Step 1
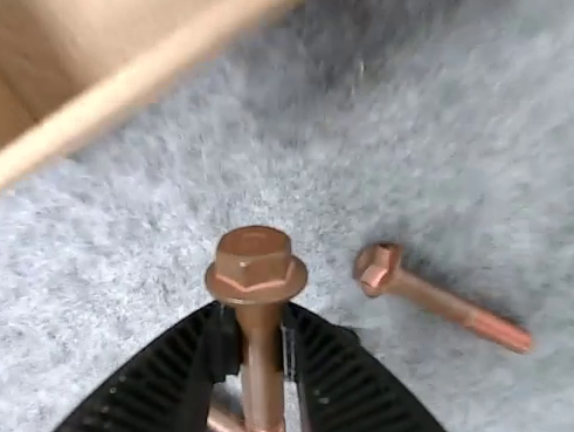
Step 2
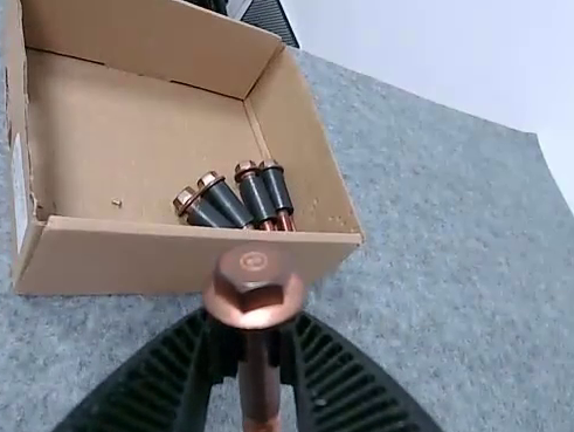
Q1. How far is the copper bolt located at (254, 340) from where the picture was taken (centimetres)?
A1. 11.5 cm.

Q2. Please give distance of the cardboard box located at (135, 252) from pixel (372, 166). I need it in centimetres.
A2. 30.2 cm.

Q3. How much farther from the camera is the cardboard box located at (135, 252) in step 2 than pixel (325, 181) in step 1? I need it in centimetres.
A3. 6.7 cm.

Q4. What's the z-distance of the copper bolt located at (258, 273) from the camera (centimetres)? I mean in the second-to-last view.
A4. 10.9 cm.

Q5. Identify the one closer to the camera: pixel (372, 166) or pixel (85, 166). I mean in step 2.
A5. Pixel (85, 166).

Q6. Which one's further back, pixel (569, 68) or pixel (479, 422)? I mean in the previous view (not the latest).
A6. Pixel (479, 422).

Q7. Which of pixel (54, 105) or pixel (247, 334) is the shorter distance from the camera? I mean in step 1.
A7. Pixel (247, 334).

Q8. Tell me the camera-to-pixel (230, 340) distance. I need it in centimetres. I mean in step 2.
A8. 11.7 cm.

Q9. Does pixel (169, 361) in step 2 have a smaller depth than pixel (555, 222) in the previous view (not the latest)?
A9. Yes.

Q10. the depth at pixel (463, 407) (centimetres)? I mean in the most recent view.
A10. 36.7 cm.

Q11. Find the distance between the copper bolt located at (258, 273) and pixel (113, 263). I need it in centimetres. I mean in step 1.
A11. 10.0 cm.

